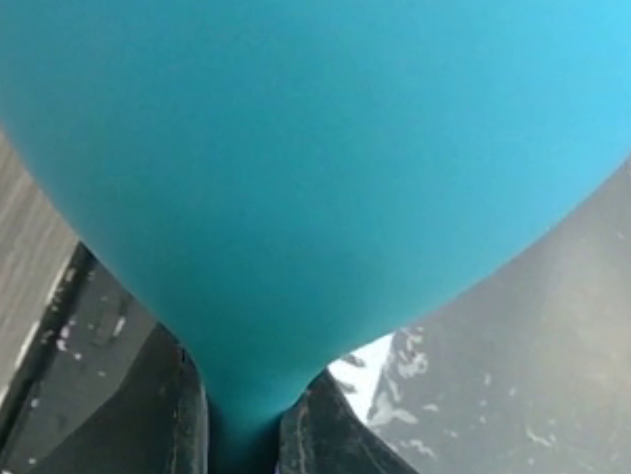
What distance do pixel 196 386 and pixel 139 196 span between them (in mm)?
38

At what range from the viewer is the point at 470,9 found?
6.8 cm

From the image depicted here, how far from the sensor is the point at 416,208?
0.263 ft

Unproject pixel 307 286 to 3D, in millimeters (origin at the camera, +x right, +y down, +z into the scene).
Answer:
(-1, 5, 87)

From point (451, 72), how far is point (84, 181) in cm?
3.5

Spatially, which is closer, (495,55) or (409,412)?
(495,55)

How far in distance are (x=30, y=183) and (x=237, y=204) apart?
0.937ft

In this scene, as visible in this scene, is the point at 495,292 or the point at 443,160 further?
the point at 495,292

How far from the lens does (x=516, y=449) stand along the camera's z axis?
1.314ft

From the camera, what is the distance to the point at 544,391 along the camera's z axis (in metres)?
0.412

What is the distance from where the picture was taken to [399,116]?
0.241 ft

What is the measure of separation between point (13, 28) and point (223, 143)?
0.020 meters

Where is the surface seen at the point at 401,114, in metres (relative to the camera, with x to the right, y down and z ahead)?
(0.007, -0.010, 0.073)

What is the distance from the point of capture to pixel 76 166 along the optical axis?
0.273ft

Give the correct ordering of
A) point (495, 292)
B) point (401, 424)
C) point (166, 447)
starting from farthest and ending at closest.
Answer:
point (495, 292)
point (401, 424)
point (166, 447)

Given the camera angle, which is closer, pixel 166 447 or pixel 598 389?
pixel 166 447

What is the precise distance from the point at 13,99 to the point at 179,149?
1.7 centimetres

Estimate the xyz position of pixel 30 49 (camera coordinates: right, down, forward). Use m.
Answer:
(-0.024, -0.016, 0.076)

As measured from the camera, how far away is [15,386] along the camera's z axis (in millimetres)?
329

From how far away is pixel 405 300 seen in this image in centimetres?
9.1

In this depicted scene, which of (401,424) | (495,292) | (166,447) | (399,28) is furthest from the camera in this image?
(495,292)

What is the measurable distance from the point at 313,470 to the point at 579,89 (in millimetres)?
43

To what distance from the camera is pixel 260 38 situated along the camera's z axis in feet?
0.229
